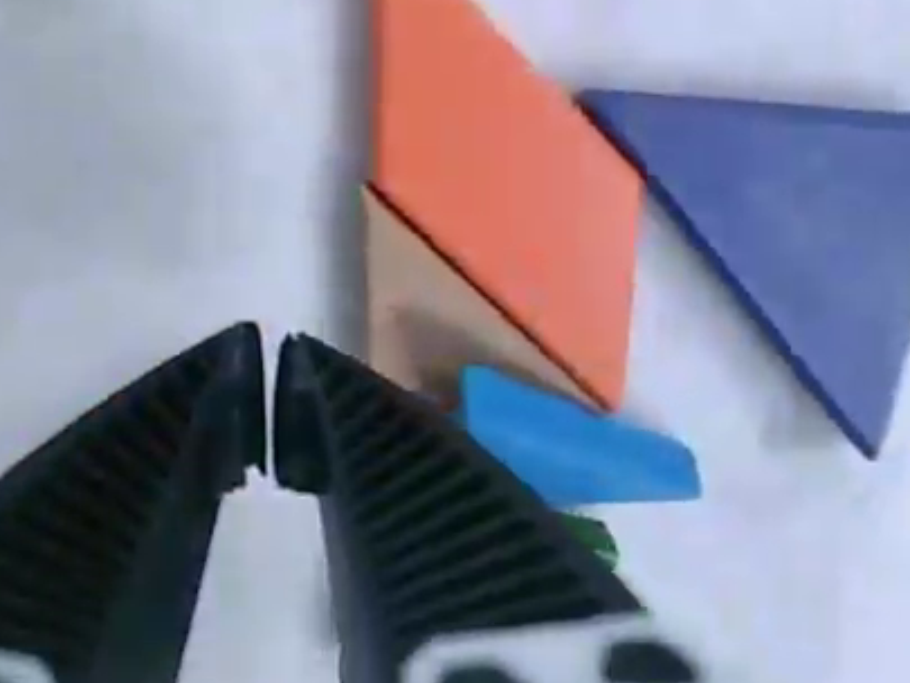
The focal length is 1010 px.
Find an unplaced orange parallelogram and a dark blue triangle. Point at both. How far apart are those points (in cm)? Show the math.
Unplaced orange parallelogram: at (499, 171), depth: about 13.0 cm
Dark blue triangle: at (814, 205), depth: about 13.0 cm
Offset in the image plane: about 4.0 cm
Depth offset = 13.0 - 13.0 = 0.0 cm
Distance = sqrt(offset in the image plane^2 + depth offset^2) = sqrt(4.0^2 + 0.0^2) = 4.0 cm
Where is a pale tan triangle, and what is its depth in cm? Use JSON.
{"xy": [434, 329], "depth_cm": 14.0}
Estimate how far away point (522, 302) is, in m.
0.136
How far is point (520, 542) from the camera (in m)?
0.091
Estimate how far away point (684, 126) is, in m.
0.128
